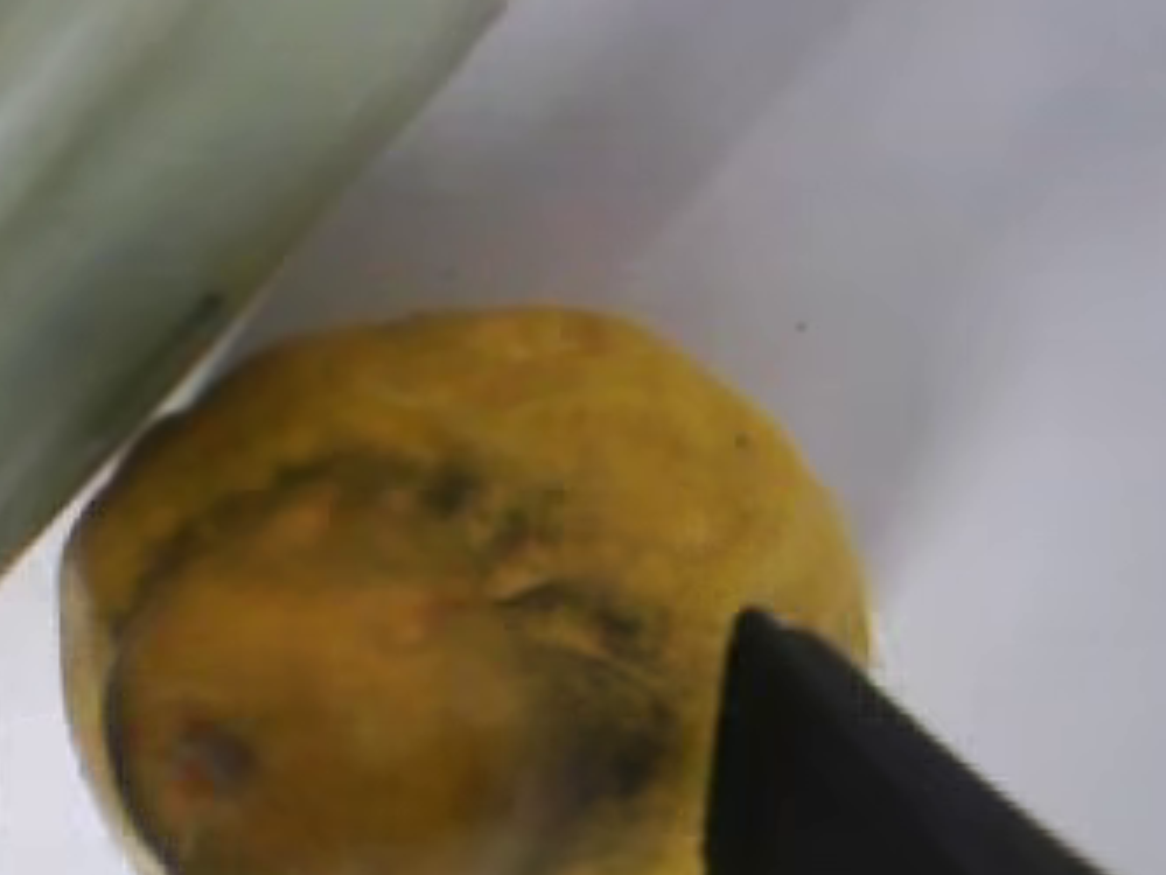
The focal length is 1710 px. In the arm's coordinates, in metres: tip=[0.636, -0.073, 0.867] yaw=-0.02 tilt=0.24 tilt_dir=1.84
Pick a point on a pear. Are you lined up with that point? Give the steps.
Pear: pixel (449, 687)
Going straight down, the gripper lands at: (338, 741)
Gap right in the image ~ 0.008 m
Gap up in the image ~ 0.004 m
Image right, in the arm's axes = (cos(yaw), sin(yaw)) = (cos(-0.02), sin(-0.02)) = (1.000, -0.020)
Image up, in the arm's axes = (-sin(yaw), cos(yaw)) = (0.020, 1.000)
Move = gap right * image right + gap up * image up = 0.008 * (1.000, -0.020) + 0.004 * (0.020, 1.000) = (0.008, 0.004) m
Goal = tip + move = (0.636, -0.073) + (0.008, 0.004) = (0.644, -0.069) m
Distance to move = sqrt(0.008**2 + 0.004**2) = 0.009 m
Lined up (within 0.02 m)? 0.009 < 0.02, so yes
